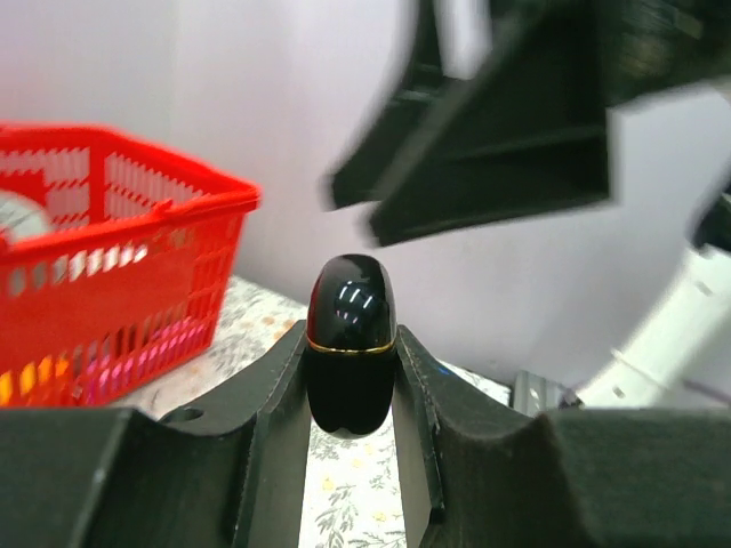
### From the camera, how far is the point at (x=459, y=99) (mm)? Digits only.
138

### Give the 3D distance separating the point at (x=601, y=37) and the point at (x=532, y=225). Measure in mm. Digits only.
573

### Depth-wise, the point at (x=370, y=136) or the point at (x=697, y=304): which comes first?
point at (x=370, y=136)

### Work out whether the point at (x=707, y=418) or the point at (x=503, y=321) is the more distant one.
point at (x=503, y=321)

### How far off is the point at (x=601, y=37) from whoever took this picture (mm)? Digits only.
129

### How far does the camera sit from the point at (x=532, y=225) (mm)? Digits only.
669

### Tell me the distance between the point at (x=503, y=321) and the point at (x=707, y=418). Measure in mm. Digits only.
737

